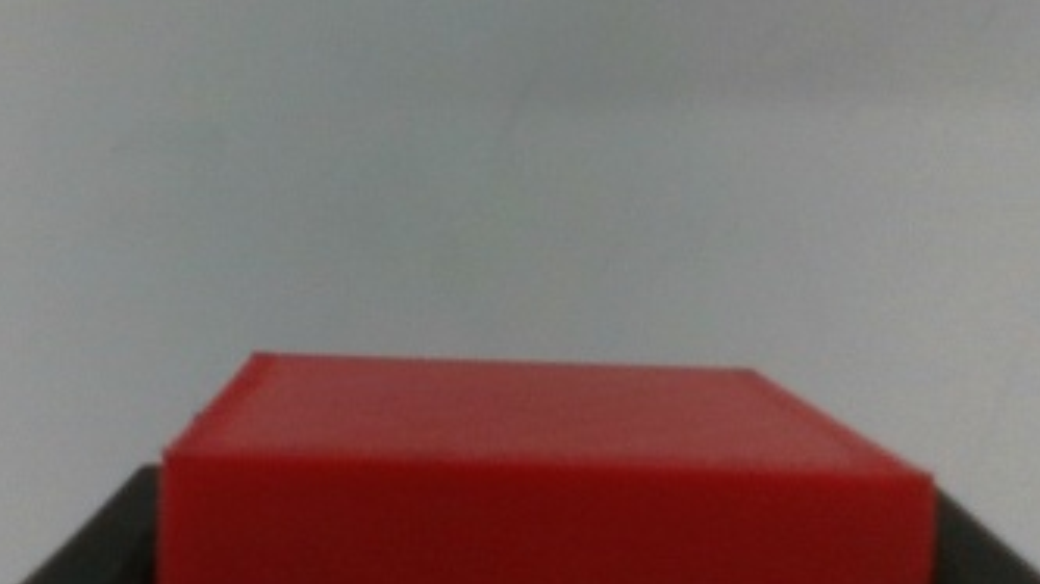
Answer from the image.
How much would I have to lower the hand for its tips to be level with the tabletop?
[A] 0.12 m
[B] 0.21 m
[A] 0.12 m
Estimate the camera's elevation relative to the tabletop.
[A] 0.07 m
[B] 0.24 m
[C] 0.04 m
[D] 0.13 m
[B] 0.24 m
